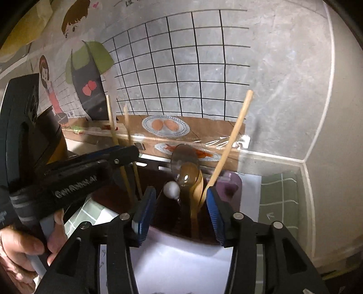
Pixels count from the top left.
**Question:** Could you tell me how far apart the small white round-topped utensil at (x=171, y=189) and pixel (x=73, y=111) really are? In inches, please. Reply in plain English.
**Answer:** Measured in 3D, the distance from the small white round-topped utensil at (x=171, y=189) to pixel (x=73, y=111) is 21 in.

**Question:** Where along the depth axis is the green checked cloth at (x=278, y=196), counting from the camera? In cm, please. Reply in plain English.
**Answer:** The green checked cloth at (x=278, y=196) is at a depth of 21 cm.

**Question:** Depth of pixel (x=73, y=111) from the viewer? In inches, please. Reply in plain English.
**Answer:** The depth of pixel (x=73, y=111) is 16 in.

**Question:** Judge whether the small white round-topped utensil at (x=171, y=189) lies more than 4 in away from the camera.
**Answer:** yes

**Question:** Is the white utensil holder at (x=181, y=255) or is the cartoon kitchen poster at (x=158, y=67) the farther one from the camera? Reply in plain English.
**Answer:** Depth comparison of the white utensil holder at (x=181, y=255) and the cartoon kitchen poster at (x=158, y=67): the farther is the cartoon kitchen poster.

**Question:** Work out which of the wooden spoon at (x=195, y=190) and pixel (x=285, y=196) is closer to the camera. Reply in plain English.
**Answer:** Of the wooden spoon at (x=195, y=190) and pixel (x=285, y=196), nearest the camera position is the wooden spoon at (x=195, y=190).

